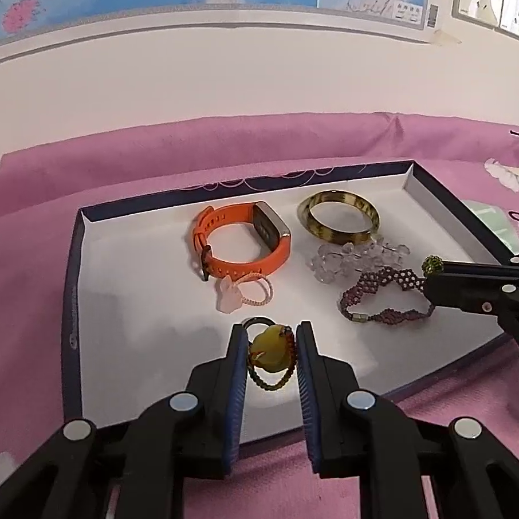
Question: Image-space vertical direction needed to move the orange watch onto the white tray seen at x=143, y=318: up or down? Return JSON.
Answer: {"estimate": "down"}

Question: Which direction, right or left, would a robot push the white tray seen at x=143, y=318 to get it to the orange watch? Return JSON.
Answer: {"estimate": "right"}

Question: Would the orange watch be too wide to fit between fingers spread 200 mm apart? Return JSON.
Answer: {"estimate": false}

